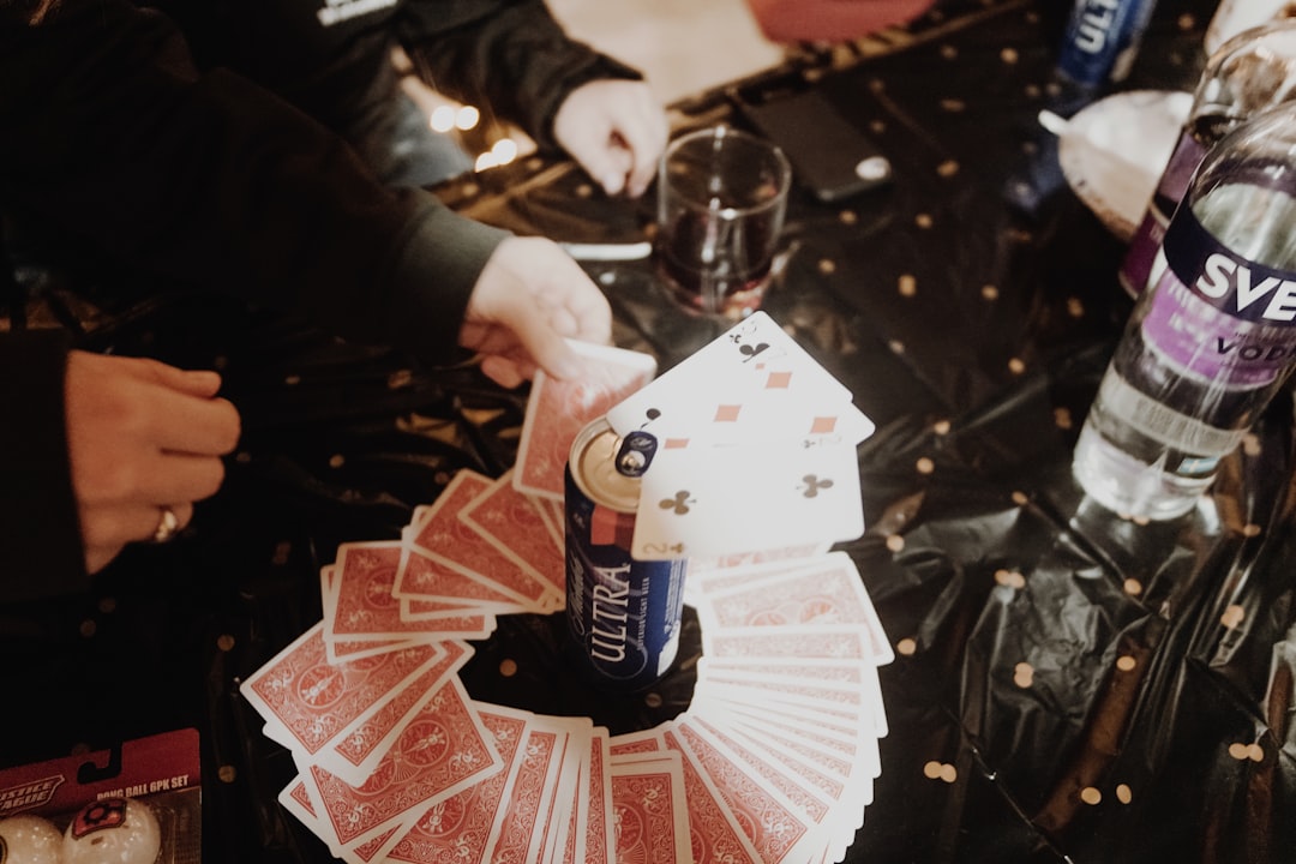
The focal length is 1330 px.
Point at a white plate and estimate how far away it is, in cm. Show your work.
Pixel: (1120, 151)
Edges: (1089, 208), (1155, 91)
Size in the image = sqrt((1155 - 1089)**2 + (208 - 91)**2) = 134 px
Actual size ~ 9.9 cm
Depth = focal length * actual size / size in the image = 1330 * 9.9 / 134 = 98.3 cm
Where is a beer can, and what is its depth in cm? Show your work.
Pixel: (611, 574)
Edges: (589, 424), (634, 688)
Size in the image = sqrt((634 - 589)**2 + (688 - 424)**2) = 268 px
Actual size ~ 13.2 cm
Depth = focal length * actual size / size in the image = 1330 * 13.2 / 268 = 65.5 cm
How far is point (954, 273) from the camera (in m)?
0.928
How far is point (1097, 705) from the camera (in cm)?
72.6
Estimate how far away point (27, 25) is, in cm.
82.4
